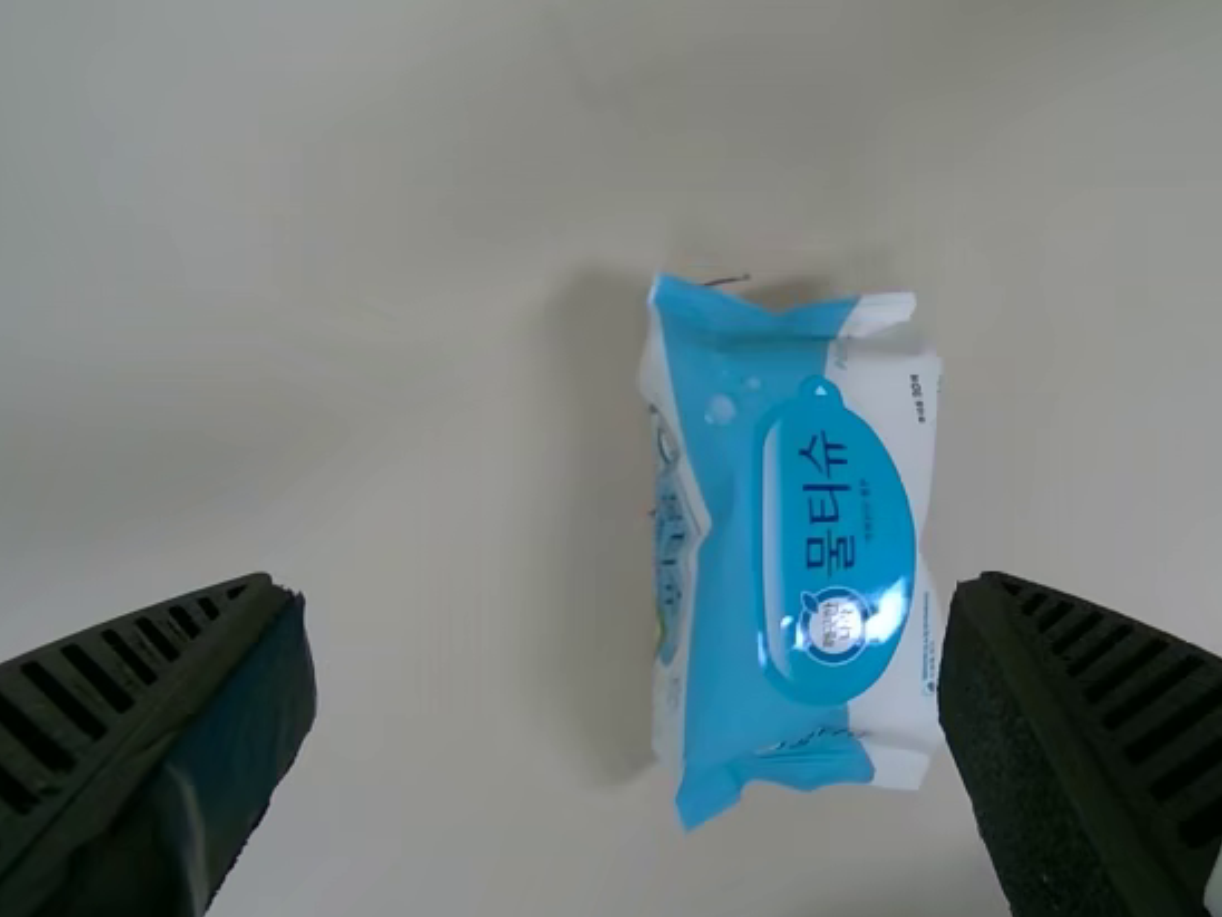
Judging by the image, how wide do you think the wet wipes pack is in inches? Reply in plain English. Looks like 2.9 in.
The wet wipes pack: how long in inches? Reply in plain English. It's about 5.3 in long.
